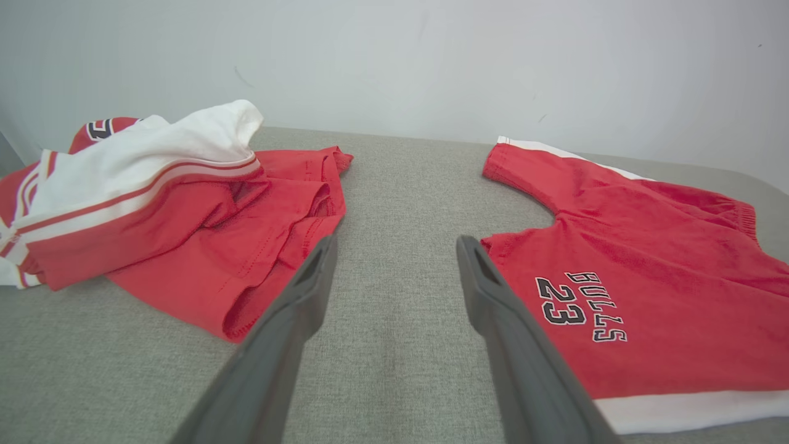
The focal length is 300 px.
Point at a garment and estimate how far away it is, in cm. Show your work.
Position in the image: (179, 213)
Opposite edges: (146, 301), (193, 113)
Size in the image = √((193 − 146)² + (301 − 113)²) = 194 px
Physical size ≈ 12.6 cm
Distance from the camera = focal length × physical size ÷ size in the image = 300 × 12.6 ÷ 194 = 19.5 cm
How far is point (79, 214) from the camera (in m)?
0.173
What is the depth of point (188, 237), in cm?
21.2
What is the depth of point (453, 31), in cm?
48.6
